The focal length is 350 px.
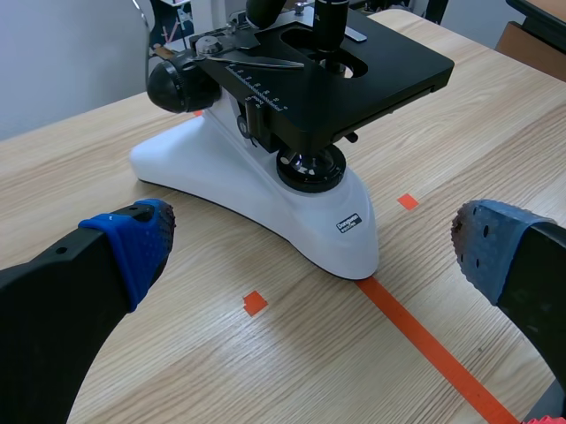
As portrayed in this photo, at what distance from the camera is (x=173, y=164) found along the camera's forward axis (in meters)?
0.368

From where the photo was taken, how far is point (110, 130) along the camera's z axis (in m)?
0.475

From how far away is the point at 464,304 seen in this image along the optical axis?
12.95 inches

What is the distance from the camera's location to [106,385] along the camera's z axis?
276mm

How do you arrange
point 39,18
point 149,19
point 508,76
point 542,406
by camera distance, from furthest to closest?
1. point 149,19
2. point 39,18
3. point 508,76
4. point 542,406

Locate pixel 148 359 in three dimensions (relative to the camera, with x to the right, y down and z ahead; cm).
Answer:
(-11.6, 11.9, 29.0)

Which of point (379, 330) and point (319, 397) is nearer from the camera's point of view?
point (319, 397)

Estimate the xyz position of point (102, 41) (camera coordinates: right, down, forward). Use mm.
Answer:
(-643, -621, 1203)

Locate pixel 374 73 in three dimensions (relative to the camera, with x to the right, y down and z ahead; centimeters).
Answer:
(5.9, -9.7, 23.2)

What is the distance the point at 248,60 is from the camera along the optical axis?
9.44 inches

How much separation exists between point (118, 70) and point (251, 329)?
133.1cm

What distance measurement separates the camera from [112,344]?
29.6 cm

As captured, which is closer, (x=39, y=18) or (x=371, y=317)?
(x=371, y=317)

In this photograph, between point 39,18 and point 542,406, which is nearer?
point 542,406

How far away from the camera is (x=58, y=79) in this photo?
45.98 inches

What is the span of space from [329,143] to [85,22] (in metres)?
1.307

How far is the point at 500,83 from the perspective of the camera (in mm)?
578

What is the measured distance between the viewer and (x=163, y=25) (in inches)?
45.78

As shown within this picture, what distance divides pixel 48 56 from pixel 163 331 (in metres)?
1.214

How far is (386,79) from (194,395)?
0.275 m

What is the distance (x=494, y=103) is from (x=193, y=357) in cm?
56.2

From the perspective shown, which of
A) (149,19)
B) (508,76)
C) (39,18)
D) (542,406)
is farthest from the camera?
(149,19)

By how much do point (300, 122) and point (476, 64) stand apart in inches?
22.56
